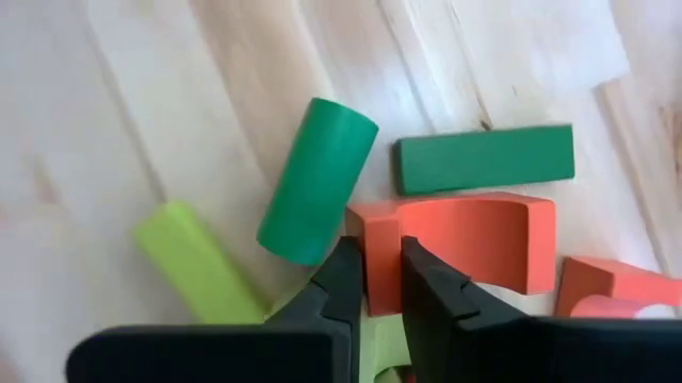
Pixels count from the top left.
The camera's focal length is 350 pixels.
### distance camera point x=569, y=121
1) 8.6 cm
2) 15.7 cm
2

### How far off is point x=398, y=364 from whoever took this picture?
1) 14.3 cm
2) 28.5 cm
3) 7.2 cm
1

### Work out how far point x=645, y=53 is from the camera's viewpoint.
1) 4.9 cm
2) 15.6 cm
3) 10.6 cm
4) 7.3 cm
2

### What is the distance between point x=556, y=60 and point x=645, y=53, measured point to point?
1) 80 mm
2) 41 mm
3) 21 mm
2

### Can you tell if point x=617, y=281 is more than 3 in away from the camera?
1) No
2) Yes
2

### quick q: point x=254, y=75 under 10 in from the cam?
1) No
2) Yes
2

